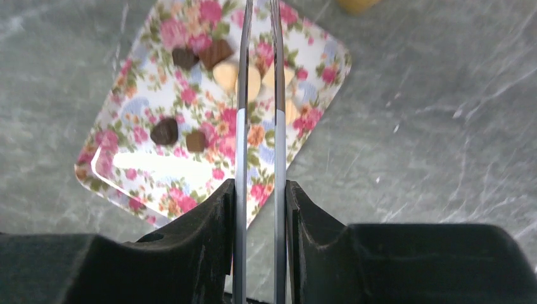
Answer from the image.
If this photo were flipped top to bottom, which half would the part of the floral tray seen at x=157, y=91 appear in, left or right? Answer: Left
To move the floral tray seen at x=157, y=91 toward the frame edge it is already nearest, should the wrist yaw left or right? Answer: Right
